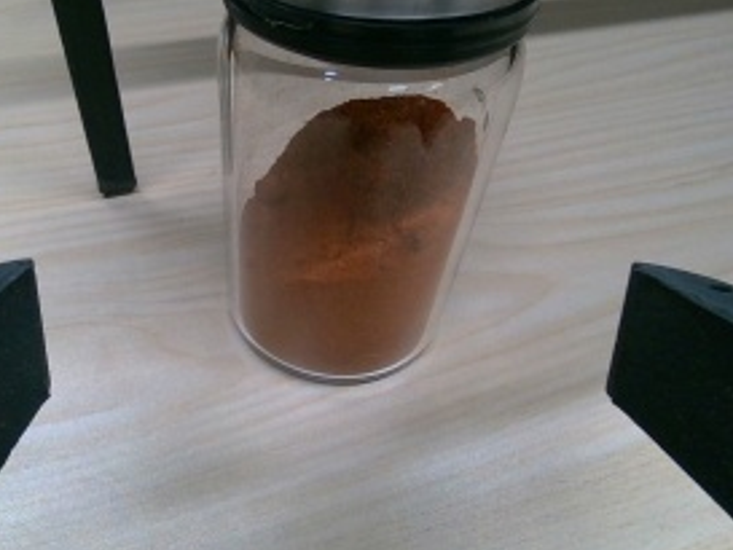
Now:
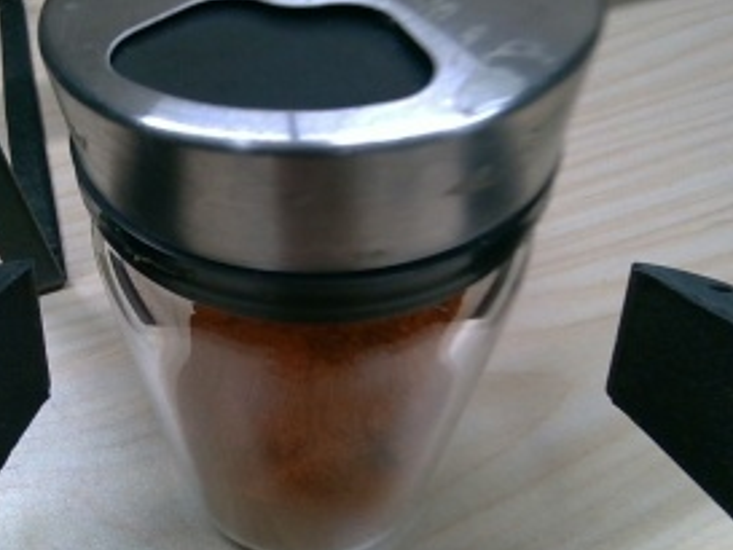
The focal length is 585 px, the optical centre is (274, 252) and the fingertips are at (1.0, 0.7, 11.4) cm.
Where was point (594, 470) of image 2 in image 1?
[571, 342]
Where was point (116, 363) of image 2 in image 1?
[178, 246]
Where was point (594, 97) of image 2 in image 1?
[587, 88]
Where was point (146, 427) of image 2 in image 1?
[203, 290]
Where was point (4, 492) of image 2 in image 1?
[82, 327]
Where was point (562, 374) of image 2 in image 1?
[546, 277]
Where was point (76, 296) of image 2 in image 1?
[144, 198]
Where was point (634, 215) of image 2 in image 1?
[615, 174]
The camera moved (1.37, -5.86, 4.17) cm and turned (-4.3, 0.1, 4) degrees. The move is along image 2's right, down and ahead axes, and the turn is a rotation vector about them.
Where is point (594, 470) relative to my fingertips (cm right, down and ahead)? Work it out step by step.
Match in image 1: (571, 342)
Lens distortion: small
Without the rotation = (571, 342) rotated by (4.3, -0.1, -4) degrees = (572, 277)
Shift in y = 277 - 470 = -193 px
Pixels from centre = 277 - 252 = 25 px
Depth = (focal length * move down - pixels from centre * move ahead) / shift = (585 * (-5.86) - 25 * 4.17) / (-193) = (-3428.1 - 104.25) / (-193) = -3532.35 / (-193) = 18.3 cm
Right of the camera = (x - centre x) * depth / focal length = (594 - 274) * 18.3 / 585 = 10.0 cm
Down from the camera = (y - centre y) * depth / focal length = (470 - 252) * 18.3 / 585 = 6.8 cm
From the fingertips = (right, down, depth) - fingertips = (10.0, 6.8, 18.3) - (1.0, 0.7, 11.4) = (9.0, 6.1, 6.9) cm
Between the fingers? no
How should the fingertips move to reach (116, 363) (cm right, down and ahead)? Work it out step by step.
Match in image 1: (178, 246)
Lens distortion: small
Without the rotation = (178, 246) rotated by (4.3, -0.1, -4) degrees = (175, 209)
Shift in y = 209 - 363 = -154 px
Pixels from centre = 209 - 252 = -43 px
Depth = (focal length * move down - pixels from centre * move ahead) / shift = (585 * (-5.86) - (-43) * 4.17) / (-154) = (-3428.1 - (-179.31)) / (-154) = -3248.79 / (-154) = 21.1 cm
Right of the camera = (x - centre x) * depth / focal length = (116 - 274) * 21.1 / 585 = -5.7 cm
Down from the camera = (y - centre y) * depth / focal length = (363 - 252) * 21.1 / 585 = 4.0 cm
From the fingertips = (right, down, depth) - fingertips = (-5.7, 4.0, 21.1) - (1.0, 0.7, 11.4) = (-6.7, 3.3, 9.7) cm
Between the fingers? no
